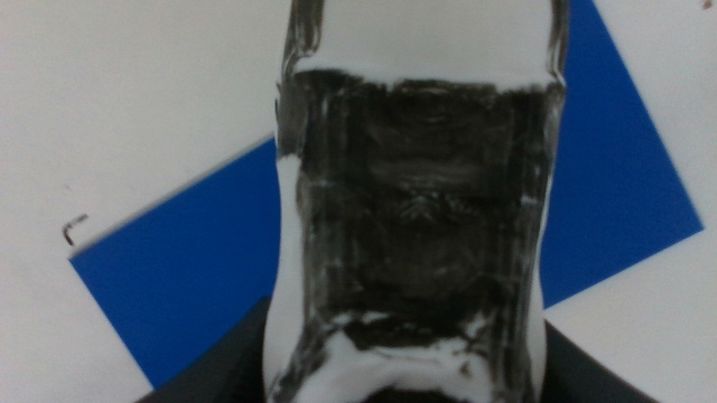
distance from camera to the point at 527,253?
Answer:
0.147 m
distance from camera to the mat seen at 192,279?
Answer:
0.181 m
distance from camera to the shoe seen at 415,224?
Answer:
0.082 m
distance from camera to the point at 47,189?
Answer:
0.180 m
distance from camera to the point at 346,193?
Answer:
0.083 m
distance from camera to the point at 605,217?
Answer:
0.165 m
